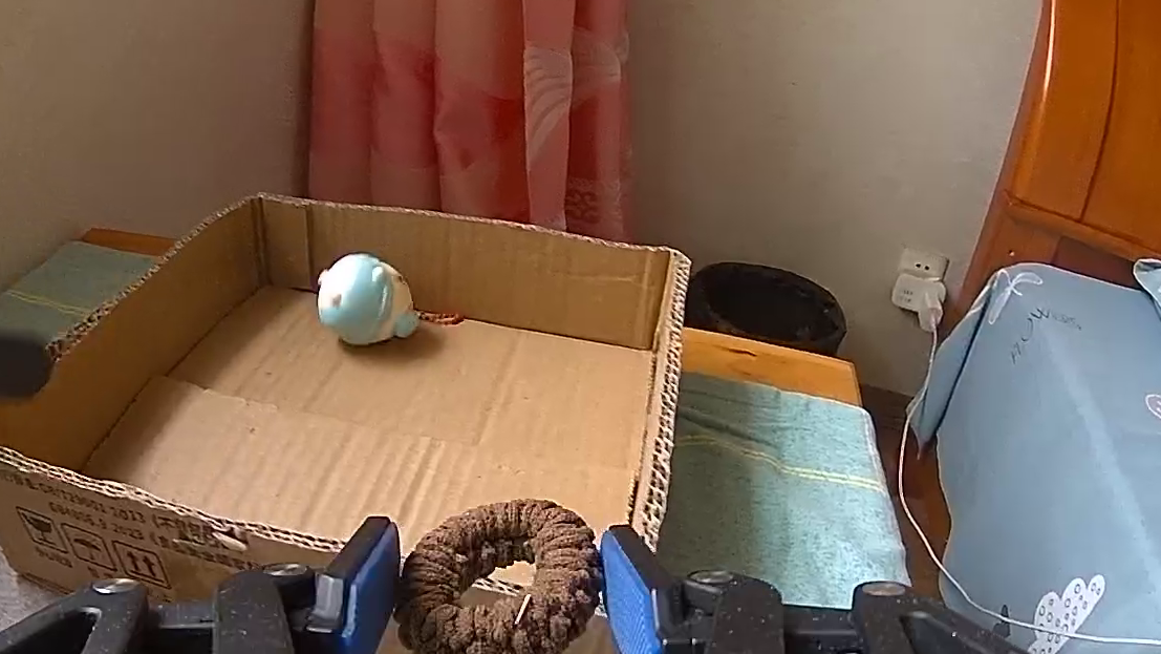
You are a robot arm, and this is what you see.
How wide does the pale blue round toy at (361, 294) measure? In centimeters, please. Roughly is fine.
It measures about 5 cm.

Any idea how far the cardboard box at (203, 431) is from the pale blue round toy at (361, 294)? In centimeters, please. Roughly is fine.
Around 11 cm, point to point.

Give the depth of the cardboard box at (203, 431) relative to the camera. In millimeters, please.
Close to 341 mm.

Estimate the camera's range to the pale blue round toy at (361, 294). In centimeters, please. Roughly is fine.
The depth is 40 cm.

